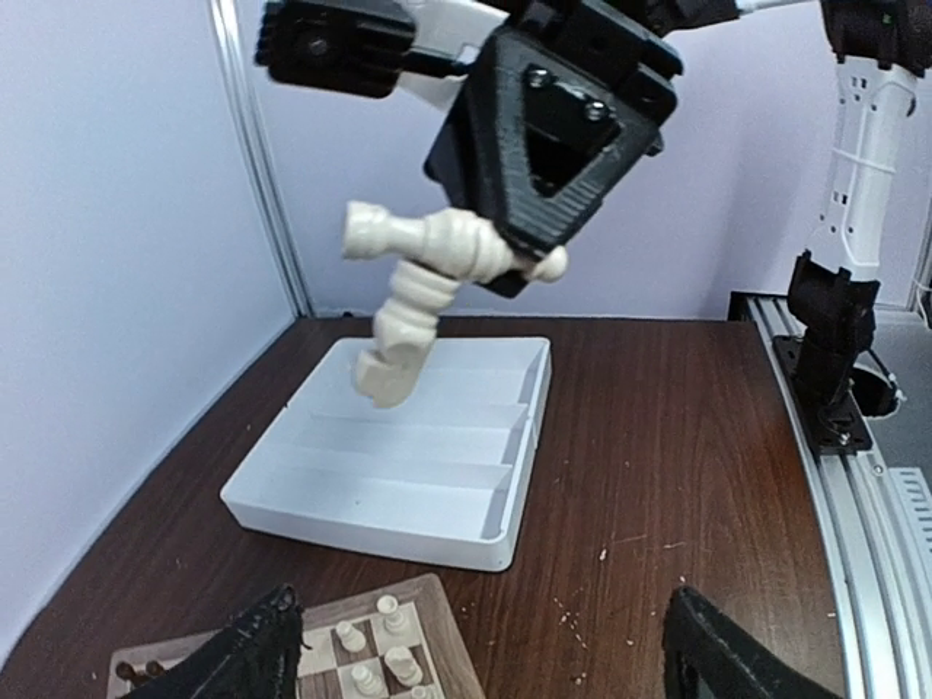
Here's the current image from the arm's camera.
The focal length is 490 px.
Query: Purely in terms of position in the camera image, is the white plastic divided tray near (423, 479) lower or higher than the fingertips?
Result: Higher.
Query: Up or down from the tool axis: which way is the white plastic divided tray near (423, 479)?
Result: down
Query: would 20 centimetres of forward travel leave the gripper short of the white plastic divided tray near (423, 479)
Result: Yes.
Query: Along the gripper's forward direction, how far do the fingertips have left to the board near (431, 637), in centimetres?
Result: 12.4
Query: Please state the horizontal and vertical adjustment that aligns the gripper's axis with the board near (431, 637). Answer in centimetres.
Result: left 3.4 and down 19.4
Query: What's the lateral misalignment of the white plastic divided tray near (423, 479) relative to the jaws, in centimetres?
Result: left 5.6
